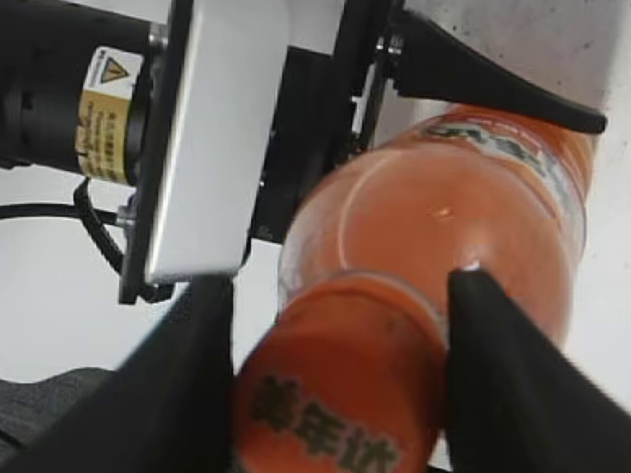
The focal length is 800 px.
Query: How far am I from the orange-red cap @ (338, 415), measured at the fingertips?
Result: 0.6 inches
